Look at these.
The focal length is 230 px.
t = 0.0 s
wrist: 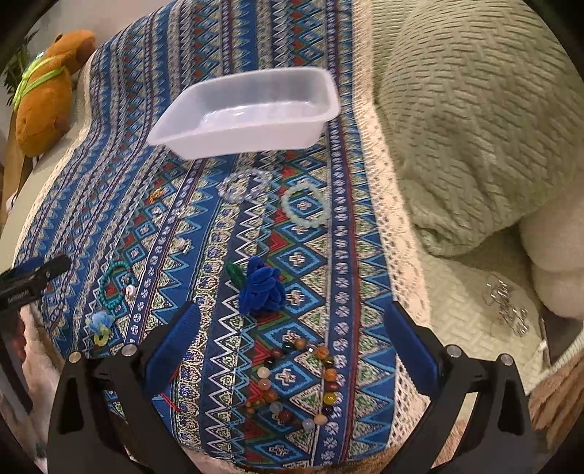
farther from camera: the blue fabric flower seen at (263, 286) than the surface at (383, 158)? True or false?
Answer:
False.
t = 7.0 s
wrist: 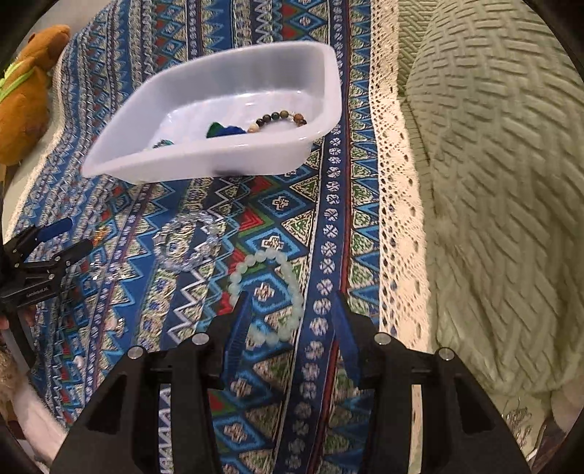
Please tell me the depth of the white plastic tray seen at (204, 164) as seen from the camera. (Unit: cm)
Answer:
17.1
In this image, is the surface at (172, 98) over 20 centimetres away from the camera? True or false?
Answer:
True.
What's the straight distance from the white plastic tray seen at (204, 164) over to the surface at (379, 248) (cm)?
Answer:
15.4
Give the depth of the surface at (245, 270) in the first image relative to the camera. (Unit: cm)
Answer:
21.2
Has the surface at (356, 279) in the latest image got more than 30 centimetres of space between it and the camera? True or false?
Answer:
False.
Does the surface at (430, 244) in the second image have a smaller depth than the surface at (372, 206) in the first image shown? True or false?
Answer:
True.
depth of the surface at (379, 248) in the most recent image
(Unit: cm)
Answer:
15.5
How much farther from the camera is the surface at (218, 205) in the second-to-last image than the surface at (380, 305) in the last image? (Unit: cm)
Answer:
12.8
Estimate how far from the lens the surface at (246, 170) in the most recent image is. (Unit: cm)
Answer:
18.9
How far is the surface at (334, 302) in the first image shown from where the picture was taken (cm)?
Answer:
18.9
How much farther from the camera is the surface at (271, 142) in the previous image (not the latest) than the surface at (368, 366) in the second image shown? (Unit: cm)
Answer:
22.0
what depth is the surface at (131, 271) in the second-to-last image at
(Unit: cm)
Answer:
22.5
